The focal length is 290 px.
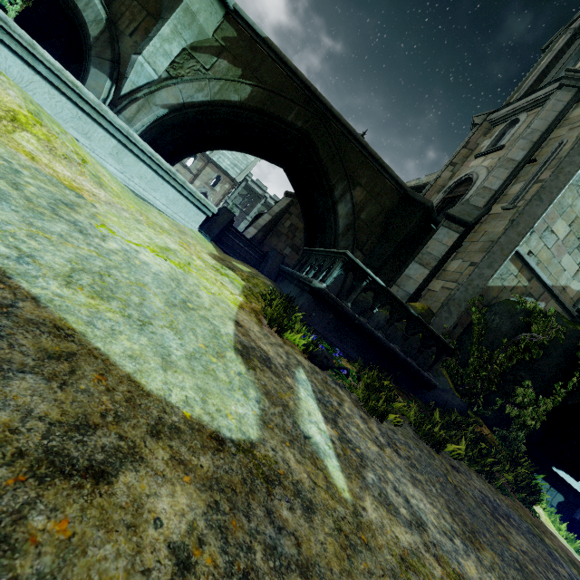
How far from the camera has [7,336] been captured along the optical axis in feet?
3.84

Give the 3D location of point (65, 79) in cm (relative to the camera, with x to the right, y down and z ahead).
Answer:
(-367, -345, 475)

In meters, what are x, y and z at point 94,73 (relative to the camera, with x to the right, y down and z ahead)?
(-5.36, -5.93, 7.96)

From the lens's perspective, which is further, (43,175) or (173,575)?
(43,175)

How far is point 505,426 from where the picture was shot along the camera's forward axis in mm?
7953

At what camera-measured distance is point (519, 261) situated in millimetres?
8852

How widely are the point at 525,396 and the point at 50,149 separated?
38.1ft

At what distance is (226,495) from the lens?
4.27 ft

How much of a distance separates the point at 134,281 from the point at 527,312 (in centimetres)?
1005

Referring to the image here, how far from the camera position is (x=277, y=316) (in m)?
4.48

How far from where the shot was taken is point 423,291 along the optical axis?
11.1 m

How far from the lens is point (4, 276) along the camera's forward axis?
146 cm

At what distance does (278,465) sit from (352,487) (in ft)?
2.78

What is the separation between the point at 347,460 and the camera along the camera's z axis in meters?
2.59

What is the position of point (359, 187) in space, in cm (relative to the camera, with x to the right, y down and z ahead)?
(240, -356, 1004)

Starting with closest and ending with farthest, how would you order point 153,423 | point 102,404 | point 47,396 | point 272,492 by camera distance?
point 47,396, point 102,404, point 153,423, point 272,492

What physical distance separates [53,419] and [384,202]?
10.8 metres

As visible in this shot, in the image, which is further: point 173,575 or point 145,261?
point 145,261

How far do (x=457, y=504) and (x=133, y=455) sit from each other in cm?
397

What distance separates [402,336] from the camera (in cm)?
687

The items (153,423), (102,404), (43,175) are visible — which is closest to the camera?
(102,404)

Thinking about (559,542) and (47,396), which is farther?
(559,542)

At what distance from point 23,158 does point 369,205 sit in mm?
9232
